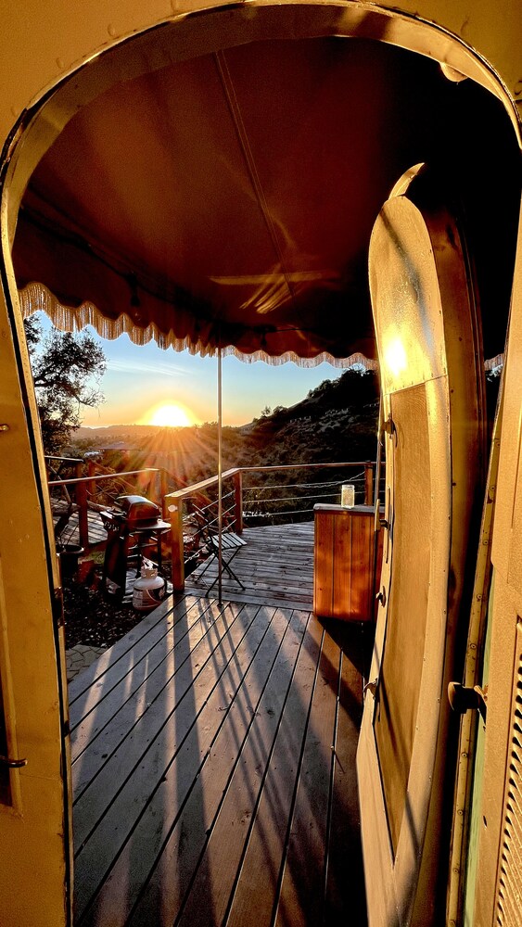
Give me the range from the camera to the retractable awning @ (250, 196).
1.84 m.
Give me the range from the camera to the awning support pole @ (220, 481).
3.53 m.
Give me the range from the camera to the point at (23, 85).
1.11 m.
Give me the range from the camera to the point at (66, 60).
1.08 m.
Give me the range from the camera to the point at (178, 109).
1.46 m.
